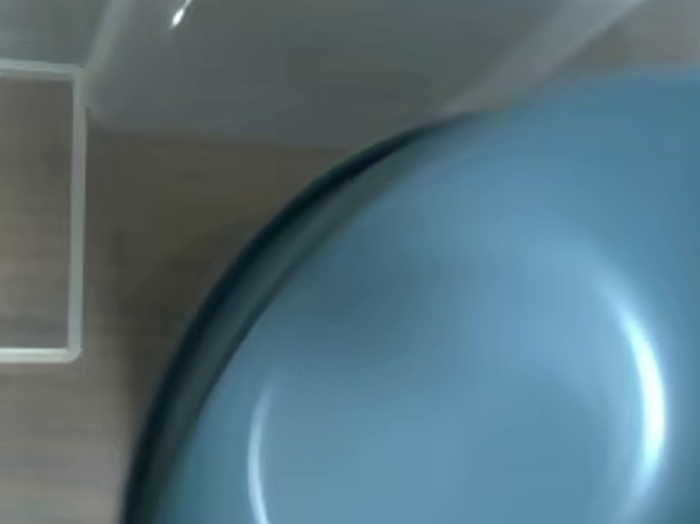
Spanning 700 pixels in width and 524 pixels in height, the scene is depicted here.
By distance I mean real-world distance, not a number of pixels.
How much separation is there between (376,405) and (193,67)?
101 mm

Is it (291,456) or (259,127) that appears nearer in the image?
(291,456)

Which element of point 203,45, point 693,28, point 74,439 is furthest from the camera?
point 693,28

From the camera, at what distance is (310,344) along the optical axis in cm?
19.4

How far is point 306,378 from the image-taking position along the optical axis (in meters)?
0.194

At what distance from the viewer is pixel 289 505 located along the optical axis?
19.3cm

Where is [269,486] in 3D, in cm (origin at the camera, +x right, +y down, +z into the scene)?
(-2.0, 5.5, 19.0)

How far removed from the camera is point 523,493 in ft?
0.690

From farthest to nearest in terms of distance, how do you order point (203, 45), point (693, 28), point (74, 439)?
point (693, 28), point (203, 45), point (74, 439)

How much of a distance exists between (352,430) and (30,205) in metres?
0.099

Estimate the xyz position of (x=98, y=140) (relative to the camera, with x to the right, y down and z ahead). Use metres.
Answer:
(-0.065, -0.032, 0.200)

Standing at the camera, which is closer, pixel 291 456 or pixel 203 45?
pixel 291 456

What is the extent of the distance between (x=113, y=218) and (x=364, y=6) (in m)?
0.092

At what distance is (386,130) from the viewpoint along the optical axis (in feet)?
0.756

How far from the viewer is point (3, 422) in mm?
185

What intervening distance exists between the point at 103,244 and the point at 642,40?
18.1 centimetres

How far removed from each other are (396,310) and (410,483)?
0.146 ft

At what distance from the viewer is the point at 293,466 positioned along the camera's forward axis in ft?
0.636

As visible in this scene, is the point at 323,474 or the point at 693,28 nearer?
the point at 323,474

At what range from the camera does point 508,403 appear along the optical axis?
21.0 cm

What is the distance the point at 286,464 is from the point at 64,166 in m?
0.094

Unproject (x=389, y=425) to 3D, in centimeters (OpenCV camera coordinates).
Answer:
(0.9, 4.1, 20.3)

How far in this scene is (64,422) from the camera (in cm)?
19.1
